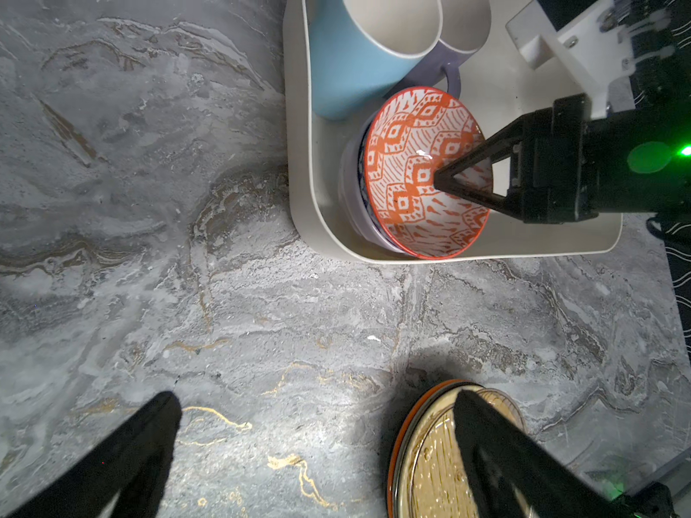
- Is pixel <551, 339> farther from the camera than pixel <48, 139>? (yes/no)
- yes
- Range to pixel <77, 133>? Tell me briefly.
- 18.7cm.
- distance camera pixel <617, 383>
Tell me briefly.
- It's 44.9cm away.
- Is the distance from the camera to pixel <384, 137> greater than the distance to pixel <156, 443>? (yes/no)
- yes
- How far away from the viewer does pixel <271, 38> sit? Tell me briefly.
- 25.9cm from the camera.
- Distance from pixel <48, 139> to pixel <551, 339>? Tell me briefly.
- That's roughly 54.0cm.
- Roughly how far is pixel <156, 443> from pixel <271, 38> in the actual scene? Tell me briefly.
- Looks like 30.3cm.
